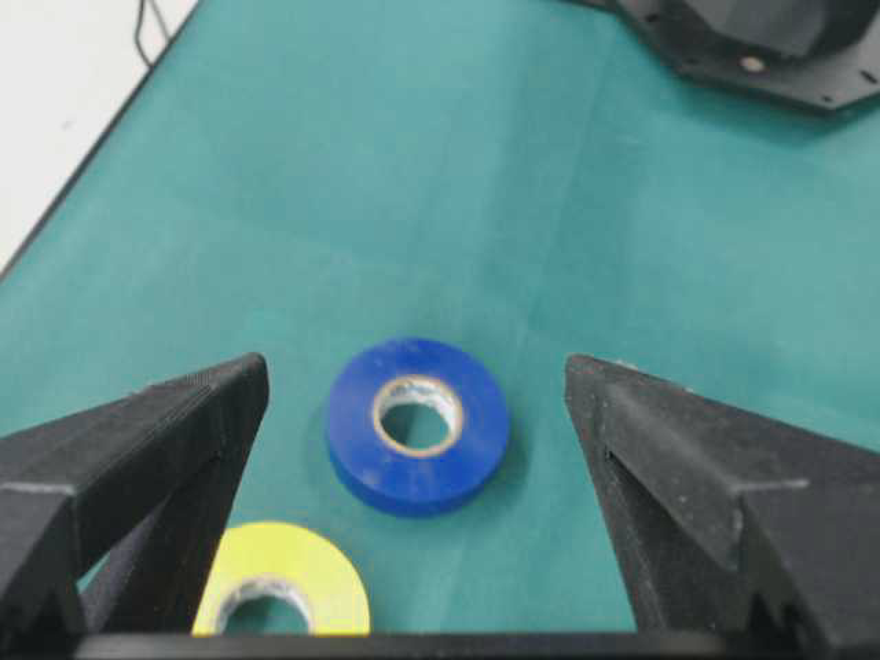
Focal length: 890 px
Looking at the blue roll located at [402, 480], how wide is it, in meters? Something like 0.071 meters.
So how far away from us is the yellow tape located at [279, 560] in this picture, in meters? About 0.314 meters.
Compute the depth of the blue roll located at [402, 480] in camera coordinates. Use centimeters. 33.5 centimeters.
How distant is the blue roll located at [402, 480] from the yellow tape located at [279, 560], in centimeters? About 5.3 centimeters, straight-line.
